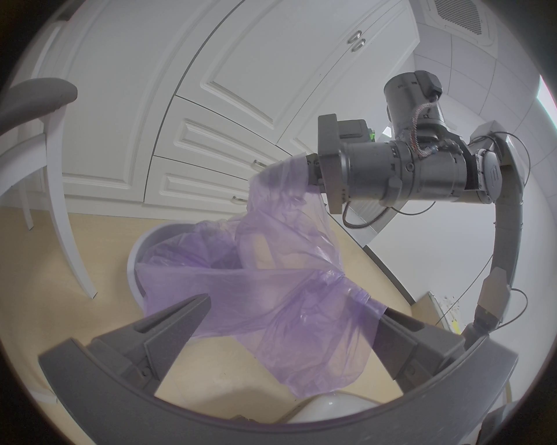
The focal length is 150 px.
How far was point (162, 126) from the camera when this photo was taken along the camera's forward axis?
0.304 m

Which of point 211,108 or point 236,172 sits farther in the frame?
point 236,172

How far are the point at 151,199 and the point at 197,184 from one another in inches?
6.83

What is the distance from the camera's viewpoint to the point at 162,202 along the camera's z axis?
0.462m

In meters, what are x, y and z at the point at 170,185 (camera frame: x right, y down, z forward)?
(-0.370, -0.130, 0.443)

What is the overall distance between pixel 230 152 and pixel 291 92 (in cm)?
31.0

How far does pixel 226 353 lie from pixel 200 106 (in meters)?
0.681

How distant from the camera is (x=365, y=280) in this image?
4.055 ft

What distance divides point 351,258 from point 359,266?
12.1cm

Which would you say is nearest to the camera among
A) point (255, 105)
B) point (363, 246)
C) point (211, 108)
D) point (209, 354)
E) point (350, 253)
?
point (209, 354)

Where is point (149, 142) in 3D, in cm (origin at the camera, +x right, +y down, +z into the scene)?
(-36.4, -22.8, 31.0)

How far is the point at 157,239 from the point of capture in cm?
23.3

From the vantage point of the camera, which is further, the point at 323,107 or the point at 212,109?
the point at 323,107

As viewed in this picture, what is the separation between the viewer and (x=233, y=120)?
0.408m

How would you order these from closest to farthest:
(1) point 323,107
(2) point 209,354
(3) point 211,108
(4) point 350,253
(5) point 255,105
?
(2) point 209,354, (3) point 211,108, (5) point 255,105, (1) point 323,107, (4) point 350,253

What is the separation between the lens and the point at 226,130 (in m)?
0.420

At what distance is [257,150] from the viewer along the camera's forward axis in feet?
1.762

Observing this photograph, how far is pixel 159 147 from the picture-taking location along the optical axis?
0.337 meters

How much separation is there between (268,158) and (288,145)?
0.108 metres

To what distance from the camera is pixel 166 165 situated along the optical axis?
15.23 inches

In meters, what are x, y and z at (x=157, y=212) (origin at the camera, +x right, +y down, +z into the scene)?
(-0.459, -0.041, 0.478)

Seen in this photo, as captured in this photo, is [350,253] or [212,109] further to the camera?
[350,253]

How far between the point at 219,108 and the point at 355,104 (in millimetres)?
677
